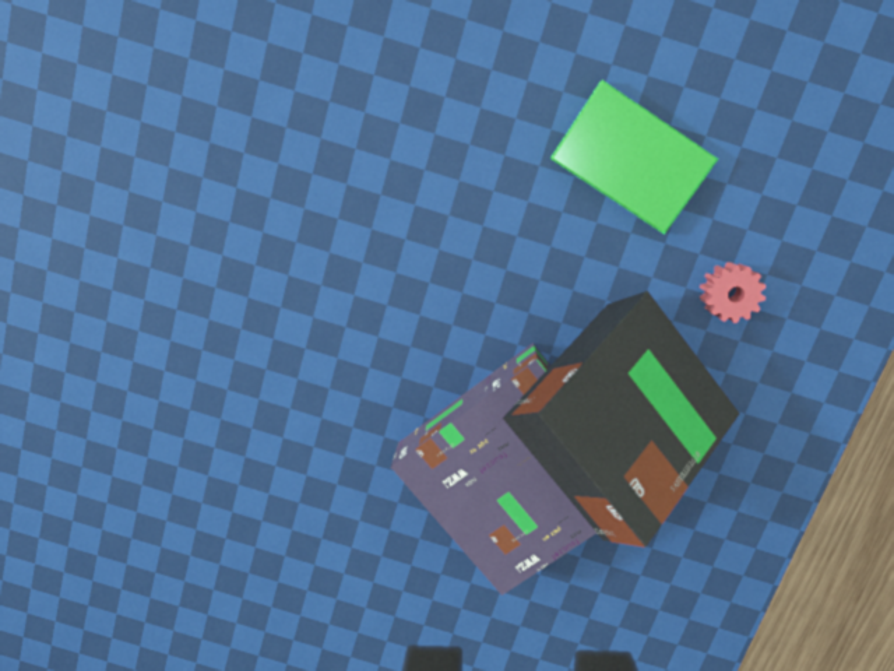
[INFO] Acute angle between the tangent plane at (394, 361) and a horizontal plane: 0 deg
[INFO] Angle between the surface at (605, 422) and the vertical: 53 deg
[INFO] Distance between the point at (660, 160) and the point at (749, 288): 2.8 in
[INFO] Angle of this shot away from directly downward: 14 deg
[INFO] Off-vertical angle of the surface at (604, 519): 37 deg
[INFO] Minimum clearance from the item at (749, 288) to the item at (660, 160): 1.2 in
